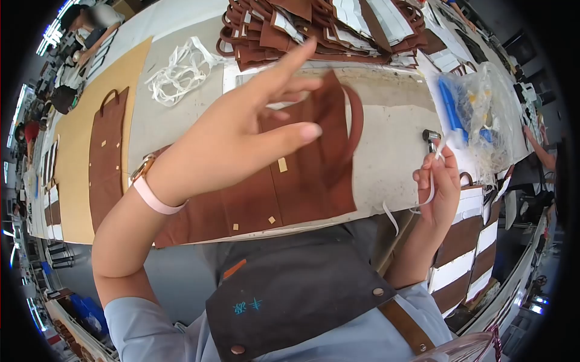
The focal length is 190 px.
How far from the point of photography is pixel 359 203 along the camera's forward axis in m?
0.36

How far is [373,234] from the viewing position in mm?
450

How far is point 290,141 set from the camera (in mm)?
128

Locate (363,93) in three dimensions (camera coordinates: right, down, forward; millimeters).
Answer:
(191, -222, 382)

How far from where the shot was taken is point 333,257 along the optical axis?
0.830 ft

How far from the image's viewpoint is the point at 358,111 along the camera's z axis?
0.573 ft

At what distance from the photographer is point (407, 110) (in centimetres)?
37.9

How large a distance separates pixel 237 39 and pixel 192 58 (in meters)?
0.14

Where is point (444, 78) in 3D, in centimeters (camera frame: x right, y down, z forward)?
(50.2, -33.7, 34.4)

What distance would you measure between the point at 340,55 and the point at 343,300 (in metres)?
0.50

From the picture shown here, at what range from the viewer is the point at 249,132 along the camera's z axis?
119 mm

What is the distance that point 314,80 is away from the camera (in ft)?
0.51

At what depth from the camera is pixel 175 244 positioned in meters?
0.35

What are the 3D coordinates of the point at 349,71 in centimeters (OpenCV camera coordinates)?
(16.1, -28.5, 38.4)

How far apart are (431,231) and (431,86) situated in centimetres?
46.5
